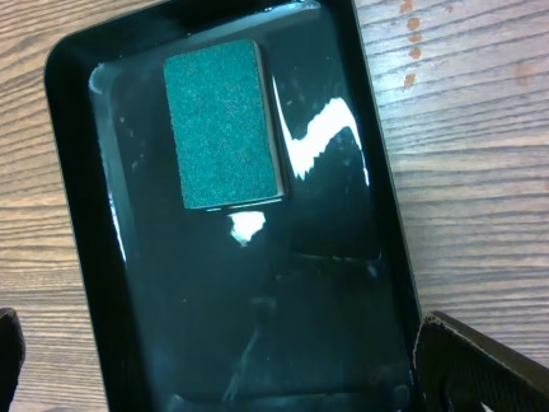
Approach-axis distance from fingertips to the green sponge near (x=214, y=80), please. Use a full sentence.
In the gripper's forward direction, the gap from the tips to the green sponge near (x=214, y=80) measures 16.6 centimeters.
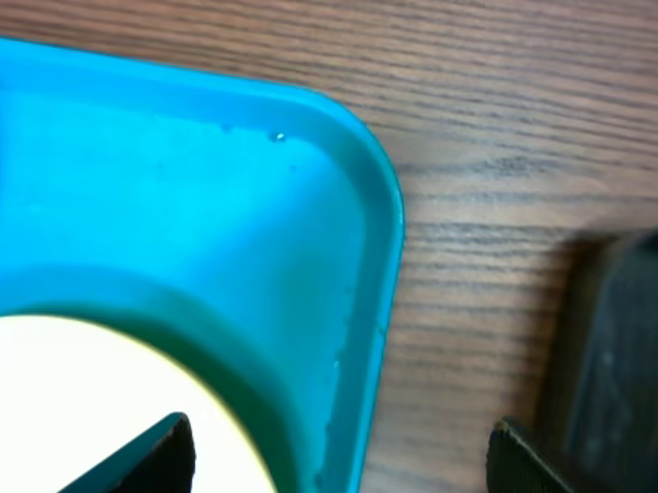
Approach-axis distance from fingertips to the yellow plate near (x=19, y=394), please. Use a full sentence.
In the gripper's forward direction, the gap from the tips to the yellow plate near (x=19, y=394) measures 7.7 centimeters.
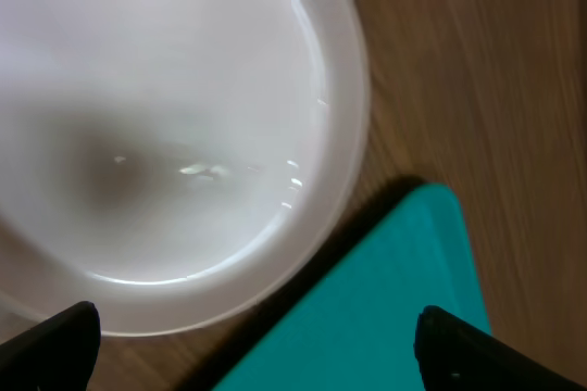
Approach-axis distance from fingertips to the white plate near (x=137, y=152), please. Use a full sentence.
In the gripper's forward direction, the gap from the tips to the white plate near (x=137, y=152) measures 8.2 centimeters.
